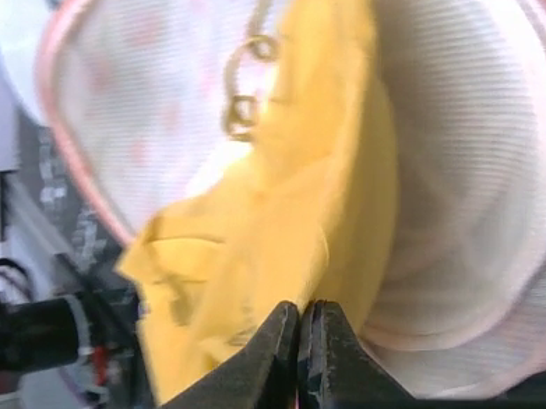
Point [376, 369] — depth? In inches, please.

3.7 in

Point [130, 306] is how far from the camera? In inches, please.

19.6 in

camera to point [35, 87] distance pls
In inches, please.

19.9 in

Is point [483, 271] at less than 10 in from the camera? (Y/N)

Y

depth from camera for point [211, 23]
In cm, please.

35.9 cm

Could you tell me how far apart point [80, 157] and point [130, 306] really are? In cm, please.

12.6 cm

